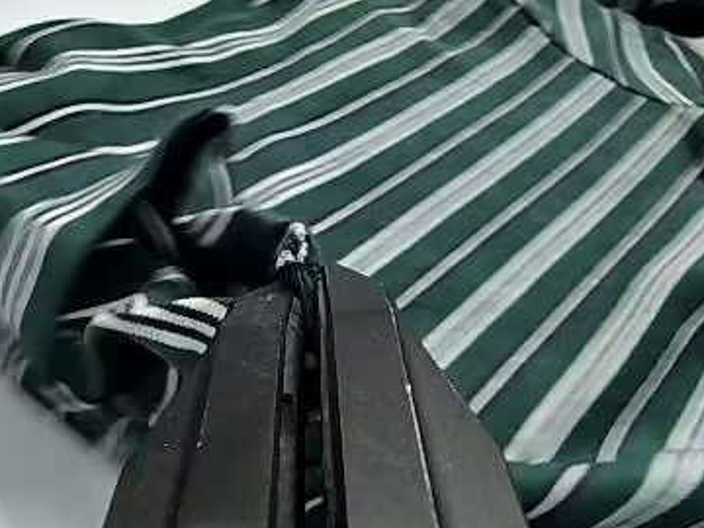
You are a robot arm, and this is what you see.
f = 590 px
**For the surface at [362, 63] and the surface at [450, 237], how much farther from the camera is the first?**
About 51 millimeters further away.

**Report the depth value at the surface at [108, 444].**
It's about 137 millimeters away.

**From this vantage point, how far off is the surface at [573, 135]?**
Its depth is about 278 millimeters.

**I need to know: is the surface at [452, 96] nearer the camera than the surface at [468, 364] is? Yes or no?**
no

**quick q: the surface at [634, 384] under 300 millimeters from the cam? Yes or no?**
yes

